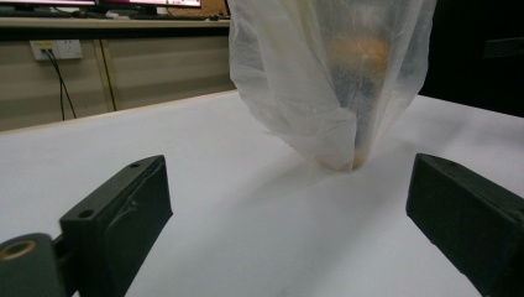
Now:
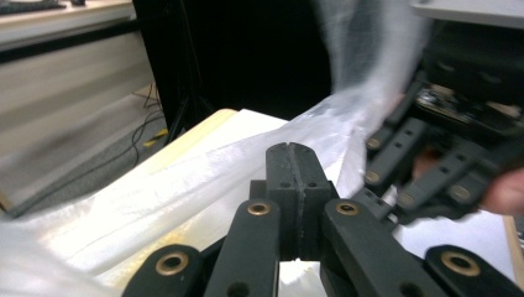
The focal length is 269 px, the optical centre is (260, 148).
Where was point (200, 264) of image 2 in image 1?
on the gripper
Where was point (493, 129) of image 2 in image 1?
out of view
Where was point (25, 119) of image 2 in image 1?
[156, 94]
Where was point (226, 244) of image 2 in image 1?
on the gripper
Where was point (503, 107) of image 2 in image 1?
out of view
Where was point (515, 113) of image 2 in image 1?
out of view
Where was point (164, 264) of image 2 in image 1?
on the gripper
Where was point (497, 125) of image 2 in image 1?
out of view
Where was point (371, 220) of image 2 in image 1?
on the gripper
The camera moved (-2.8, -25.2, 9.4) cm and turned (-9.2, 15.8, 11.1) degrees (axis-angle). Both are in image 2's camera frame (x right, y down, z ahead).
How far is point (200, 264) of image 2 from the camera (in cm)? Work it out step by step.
In image 1: it moves with the camera, so can't triangulate
Depth by eye ≈ 6.0 cm
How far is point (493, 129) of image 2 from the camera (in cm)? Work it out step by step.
In image 1: out of view, so can't triangulate
Depth by eye ≈ 12.7 cm
